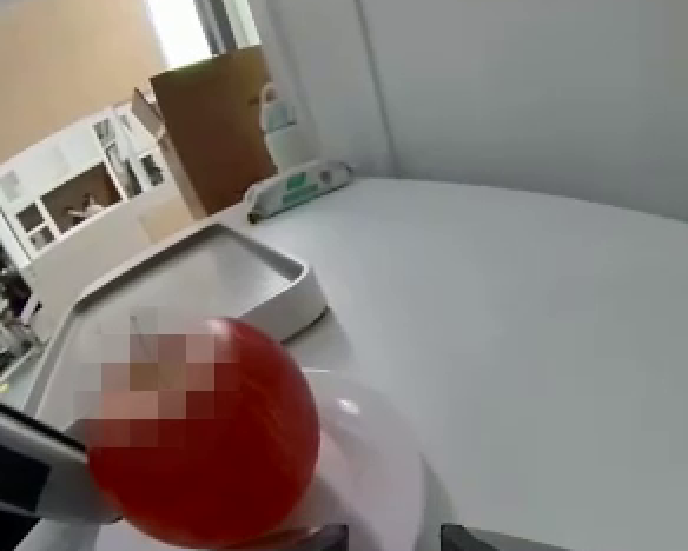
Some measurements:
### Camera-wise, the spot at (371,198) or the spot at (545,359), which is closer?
The spot at (545,359).

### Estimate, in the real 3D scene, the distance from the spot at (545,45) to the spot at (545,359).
17.4 inches.

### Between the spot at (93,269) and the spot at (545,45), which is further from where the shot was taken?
The spot at (93,269).

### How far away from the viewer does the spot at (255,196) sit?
23.7 inches.

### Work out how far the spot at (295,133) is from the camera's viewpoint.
28.2 inches.

